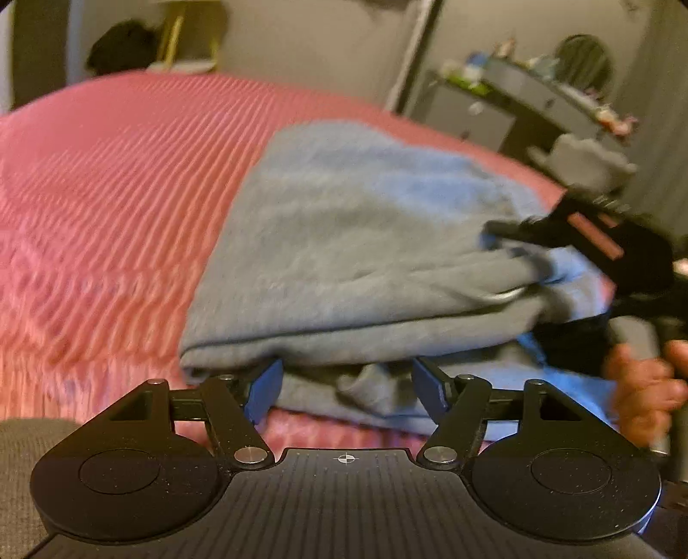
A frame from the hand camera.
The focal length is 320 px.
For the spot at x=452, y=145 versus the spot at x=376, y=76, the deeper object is the spot at x=376, y=76.
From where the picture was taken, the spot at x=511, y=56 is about 1266 millimetres away.
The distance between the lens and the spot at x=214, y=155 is 315 millimetres.
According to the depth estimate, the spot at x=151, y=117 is 352 millimetres from the camera.
